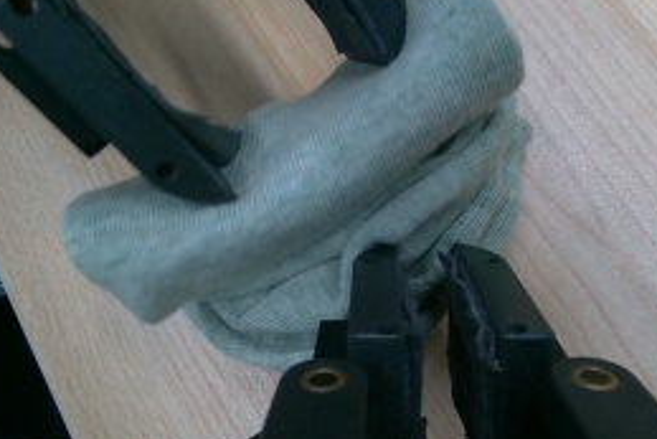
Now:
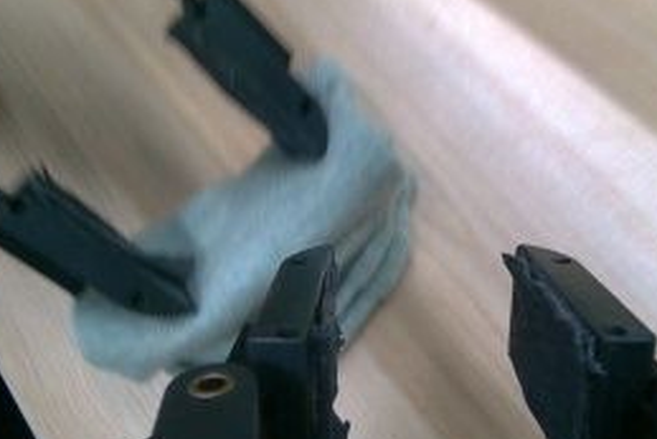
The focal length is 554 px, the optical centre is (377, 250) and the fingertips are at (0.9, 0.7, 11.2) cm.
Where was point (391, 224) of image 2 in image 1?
[500, 183]
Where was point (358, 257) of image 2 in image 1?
[460, 216]
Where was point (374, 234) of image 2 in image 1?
[479, 190]
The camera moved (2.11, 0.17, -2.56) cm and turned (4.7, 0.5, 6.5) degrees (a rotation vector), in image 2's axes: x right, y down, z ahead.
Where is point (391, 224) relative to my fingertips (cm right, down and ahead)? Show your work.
Same point in image 1: (500, 183)
Lens distortion: small
With the camera's turn undone = (500, 183) rotated by (-4.7, -0.5, -6.5) degrees = (488, 216)
Shift in x = 488 - 391 = 97 px
Pixels from centre = 488 - 377 = 111 px
Depth = (focal length × move right - pixels from centre × move ahead) / shift = (554 × 2.11 - 111 × (-2.56)) / 97 = (1168.94 - (-284.16)) / 97 = 1453.1 / 97 = 15.0 cm
Right of the camera = (x - centre x) × depth / focal length = (391 - 377) × 15.0 / 554 = 0.4 cm
Down from the camera = (y - centre y) × depth / focal length = (224 - 250) × 15.0 / 554 = -0.7 cm
From the fingertips = (right, down, depth) - fingertips = (0.4, -0.7, 15.0) - (0.9, 0.7, 11.2) = (-0.5, -1.4, 3.8) cm
If I closed now, would that point be between the fingertips? no
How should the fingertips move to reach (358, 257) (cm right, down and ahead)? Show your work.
Same point in image 1: (460, 216)
Lens distortion: small
With the camera's turn undone = (460, 216) rotated by (-4.7, -0.5, -6.5) degrees = (453, 253)
Shift in x = 453 - 358 = 95 px
Pixels from centre = 453 - 377 = 76 px
Depth = (focal length × move right - pixels from centre × move ahead) / shift = (554 × 2.11 - 76 × (-2.56)) / 95 = (1168.94 - (-194.56)) / 95 = 1363.5 / 95 = 14.4 cm
Right of the camera = (x - centre x) × depth / focal length = (358 - 377) × 14.4 / 554 = -0.5 cm
Down from the camera = (y - centre y) × depth / focal length = (257 - 250) × 14.4 / 554 = 0.2 cm
From the fingertips = (right, down, depth) - fingertips = (-0.5, 0.2, 14.4) - (0.9, 0.7, 11.2) = (-1.4, -0.5, 3.2) cm
If I closed now, would that point be between the fingertips? no
